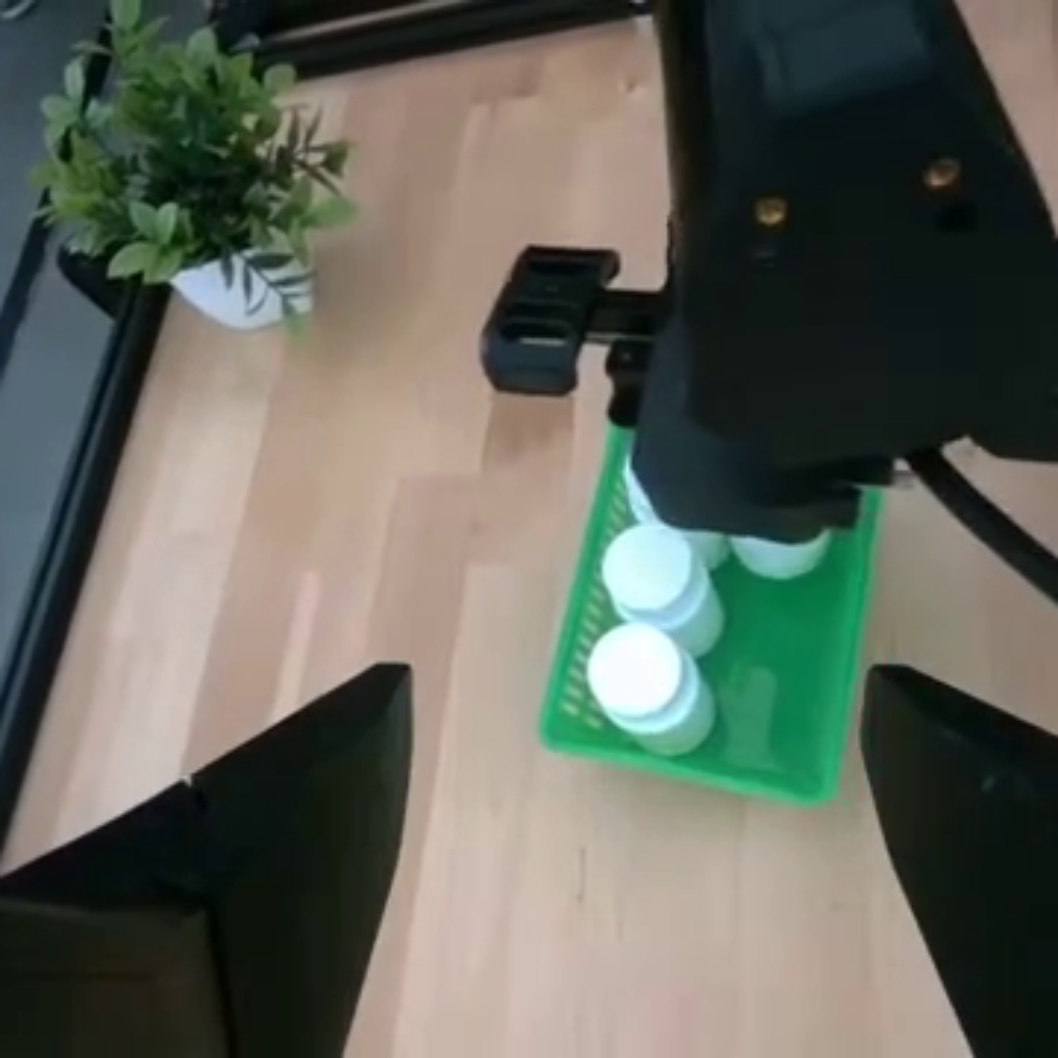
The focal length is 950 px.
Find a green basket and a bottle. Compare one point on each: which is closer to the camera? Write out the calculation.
Green basket: at (783, 659), depth ≈ 41.0 cm
Bottle: at (650, 692), depth ≈ 35.1 cm
Depths: 35.1 < 41.0
Answer: bottle
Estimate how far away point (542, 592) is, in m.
0.46
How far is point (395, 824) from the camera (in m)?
0.10
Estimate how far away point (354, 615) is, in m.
0.49
